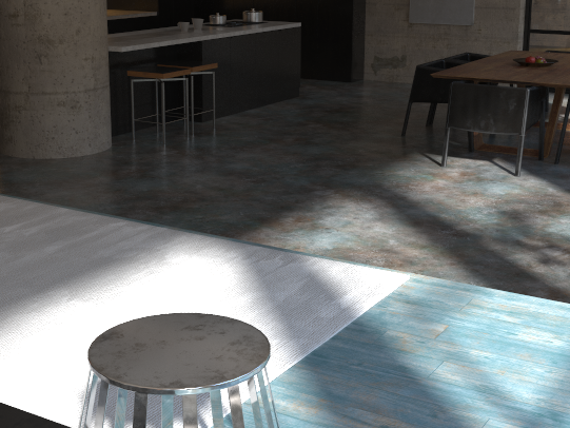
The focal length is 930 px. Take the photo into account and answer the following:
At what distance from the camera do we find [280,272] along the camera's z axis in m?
4.24

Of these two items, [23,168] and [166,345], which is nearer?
[166,345]

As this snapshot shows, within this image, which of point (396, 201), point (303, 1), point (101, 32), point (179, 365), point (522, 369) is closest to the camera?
point (179, 365)

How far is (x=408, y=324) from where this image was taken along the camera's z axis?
3.71 meters

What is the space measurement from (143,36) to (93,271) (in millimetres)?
6136

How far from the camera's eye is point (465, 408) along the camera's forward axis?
3.05m

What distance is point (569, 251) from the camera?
6038mm

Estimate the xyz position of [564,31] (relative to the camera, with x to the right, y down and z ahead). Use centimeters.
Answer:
(366, -240, 1223)

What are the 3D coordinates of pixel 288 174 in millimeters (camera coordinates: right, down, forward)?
(26, -338, 7970)

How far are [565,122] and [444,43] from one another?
15.9 feet

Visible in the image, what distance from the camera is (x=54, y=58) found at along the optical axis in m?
8.25

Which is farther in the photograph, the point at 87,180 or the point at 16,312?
the point at 87,180

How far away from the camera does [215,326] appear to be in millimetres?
2453

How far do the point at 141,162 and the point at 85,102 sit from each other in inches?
31.4

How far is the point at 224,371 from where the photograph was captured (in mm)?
2197

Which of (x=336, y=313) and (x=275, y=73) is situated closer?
(x=336, y=313)

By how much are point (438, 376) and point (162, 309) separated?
1.18 metres

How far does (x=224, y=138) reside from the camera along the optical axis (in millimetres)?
9419

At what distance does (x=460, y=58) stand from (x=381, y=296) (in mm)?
6804

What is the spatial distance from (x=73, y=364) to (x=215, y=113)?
7.32 m

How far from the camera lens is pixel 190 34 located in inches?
401

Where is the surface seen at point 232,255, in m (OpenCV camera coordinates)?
(-0.25, 0.20, 4.47)

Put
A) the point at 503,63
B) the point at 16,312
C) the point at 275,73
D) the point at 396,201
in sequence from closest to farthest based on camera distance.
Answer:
the point at 16,312 → the point at 396,201 → the point at 503,63 → the point at 275,73
